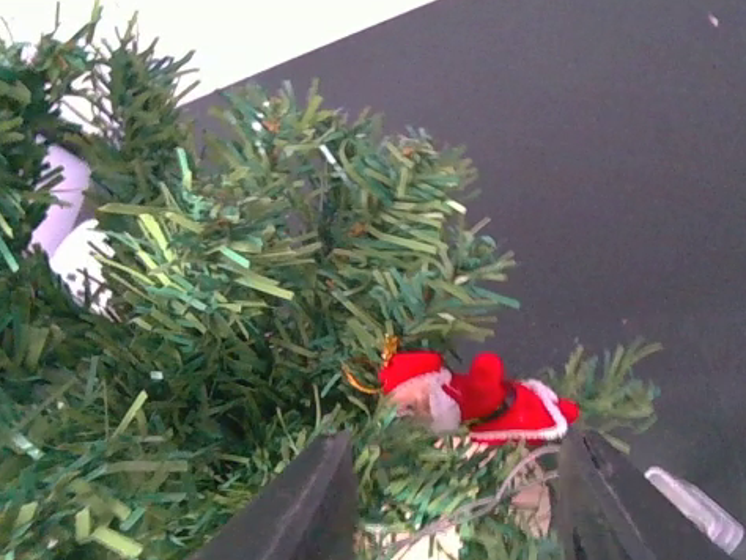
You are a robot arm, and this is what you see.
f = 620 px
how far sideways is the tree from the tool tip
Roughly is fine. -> 39 mm left
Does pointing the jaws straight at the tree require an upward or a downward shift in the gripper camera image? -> Up
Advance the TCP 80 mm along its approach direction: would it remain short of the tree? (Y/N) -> N
